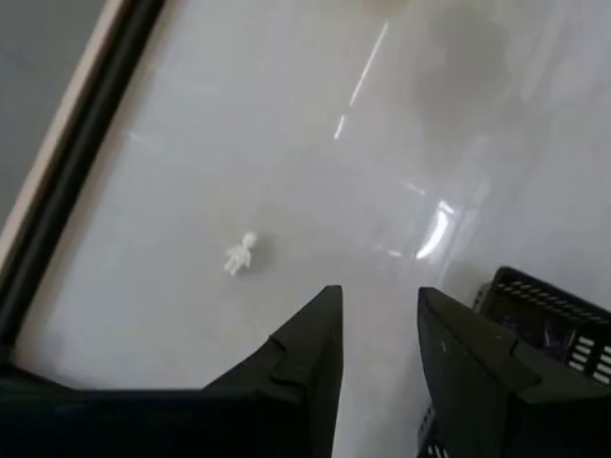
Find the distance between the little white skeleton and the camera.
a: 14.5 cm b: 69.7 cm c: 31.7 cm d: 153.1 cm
c
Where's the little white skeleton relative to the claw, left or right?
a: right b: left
b
